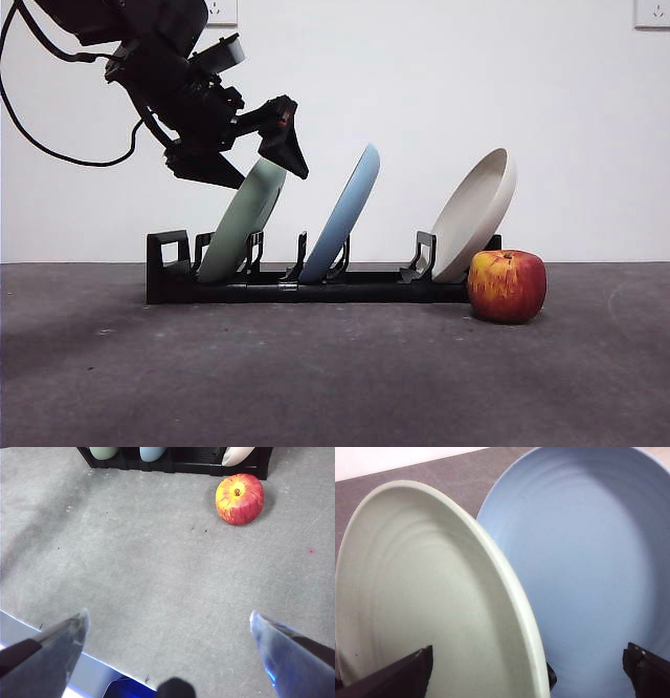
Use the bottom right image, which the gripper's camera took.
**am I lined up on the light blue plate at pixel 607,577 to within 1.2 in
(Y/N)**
N

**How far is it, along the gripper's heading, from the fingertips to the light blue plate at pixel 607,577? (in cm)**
8.3

